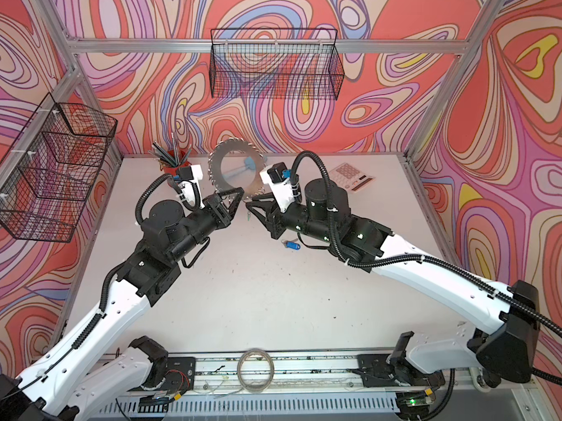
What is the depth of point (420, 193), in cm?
117.1
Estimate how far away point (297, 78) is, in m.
1.050
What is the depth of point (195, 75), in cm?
102.4
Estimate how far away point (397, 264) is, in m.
0.482
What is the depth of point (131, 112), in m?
1.126
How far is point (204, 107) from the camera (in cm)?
111.8
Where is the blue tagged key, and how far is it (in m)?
(288, 244), 0.979 m
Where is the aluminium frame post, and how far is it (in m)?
(71, 46), 0.909 m
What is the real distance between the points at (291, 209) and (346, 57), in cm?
64.5
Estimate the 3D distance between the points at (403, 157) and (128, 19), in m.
1.130
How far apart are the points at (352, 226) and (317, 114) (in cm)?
70.2
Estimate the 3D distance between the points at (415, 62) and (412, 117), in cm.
23.1
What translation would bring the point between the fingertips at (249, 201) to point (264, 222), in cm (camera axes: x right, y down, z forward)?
3.1, 4.2, -3.8
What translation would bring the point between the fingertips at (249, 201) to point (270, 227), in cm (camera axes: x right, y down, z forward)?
4.3, 5.1, -5.7
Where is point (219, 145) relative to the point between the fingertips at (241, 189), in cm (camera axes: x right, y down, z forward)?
-4.8, -9.8, -0.6
